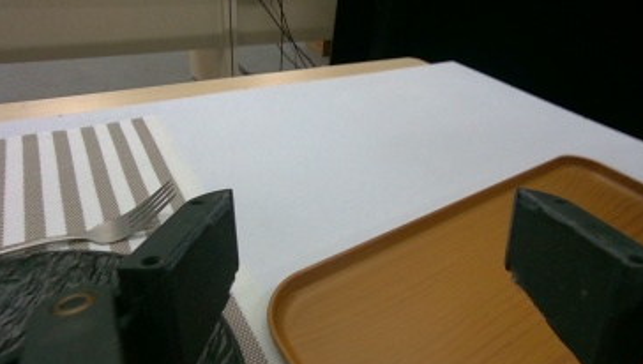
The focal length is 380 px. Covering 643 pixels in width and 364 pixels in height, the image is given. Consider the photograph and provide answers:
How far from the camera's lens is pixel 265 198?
321 mm

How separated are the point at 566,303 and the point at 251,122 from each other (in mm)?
384

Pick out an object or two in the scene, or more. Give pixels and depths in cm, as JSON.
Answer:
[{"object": "plate", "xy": [11, 281], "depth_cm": 21.0}]

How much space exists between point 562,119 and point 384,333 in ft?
1.529

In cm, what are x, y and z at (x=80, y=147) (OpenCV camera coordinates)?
(-21.9, -3.1, 36.0)

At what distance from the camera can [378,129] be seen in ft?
1.445

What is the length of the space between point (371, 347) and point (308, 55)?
1845mm

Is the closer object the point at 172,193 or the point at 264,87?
the point at 172,193

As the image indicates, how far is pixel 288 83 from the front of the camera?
52.6cm

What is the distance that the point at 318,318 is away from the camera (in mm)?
225

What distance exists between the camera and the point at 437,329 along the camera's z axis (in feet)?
0.736

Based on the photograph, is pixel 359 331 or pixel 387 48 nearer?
pixel 359 331

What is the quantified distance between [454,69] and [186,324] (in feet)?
2.250

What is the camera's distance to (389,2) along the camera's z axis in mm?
1315

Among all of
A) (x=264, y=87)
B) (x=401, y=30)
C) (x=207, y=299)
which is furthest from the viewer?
(x=401, y=30)

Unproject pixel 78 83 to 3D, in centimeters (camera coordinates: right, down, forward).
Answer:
(-78.6, -31.8, 128.2)

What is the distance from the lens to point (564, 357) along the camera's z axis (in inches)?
8.41

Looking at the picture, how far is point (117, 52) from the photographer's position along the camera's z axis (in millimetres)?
1237
